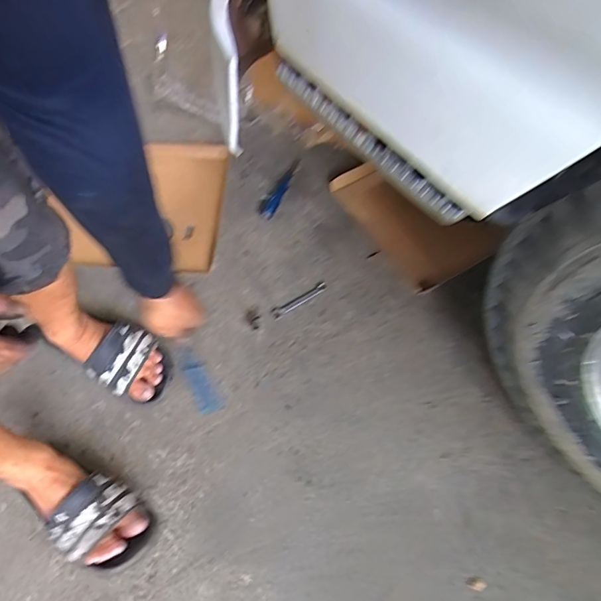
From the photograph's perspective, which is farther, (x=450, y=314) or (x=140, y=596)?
(x=450, y=314)

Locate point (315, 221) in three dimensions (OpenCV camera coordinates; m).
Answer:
(0.033, -0.176, 0.987)

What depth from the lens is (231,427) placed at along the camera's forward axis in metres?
0.791

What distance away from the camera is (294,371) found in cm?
84.6

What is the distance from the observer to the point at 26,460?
618 mm

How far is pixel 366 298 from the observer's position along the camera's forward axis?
0.923 m

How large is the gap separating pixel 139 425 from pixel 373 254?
0.580 meters

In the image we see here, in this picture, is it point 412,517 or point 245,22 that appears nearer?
point 412,517

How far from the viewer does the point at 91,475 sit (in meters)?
0.683

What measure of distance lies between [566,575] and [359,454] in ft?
1.192

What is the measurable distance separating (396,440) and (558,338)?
319 mm

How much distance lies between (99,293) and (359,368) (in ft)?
1.757

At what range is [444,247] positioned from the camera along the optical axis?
0.893 m

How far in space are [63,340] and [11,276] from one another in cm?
29.9

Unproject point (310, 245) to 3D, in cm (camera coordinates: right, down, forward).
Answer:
(2.1, -12.2, 98.3)

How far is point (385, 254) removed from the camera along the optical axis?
0.957 meters

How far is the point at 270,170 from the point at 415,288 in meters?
0.475

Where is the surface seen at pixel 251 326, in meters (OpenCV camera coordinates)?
(-0.096, 0.052, 0.870)

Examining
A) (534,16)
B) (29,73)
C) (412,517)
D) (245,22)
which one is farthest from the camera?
(245,22)

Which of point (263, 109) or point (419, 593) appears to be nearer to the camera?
point (419, 593)

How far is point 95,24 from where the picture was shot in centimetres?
30.0

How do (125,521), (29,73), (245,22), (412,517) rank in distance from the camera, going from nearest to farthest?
(29,73), (125,521), (412,517), (245,22)

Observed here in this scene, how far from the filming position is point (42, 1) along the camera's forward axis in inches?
10.48
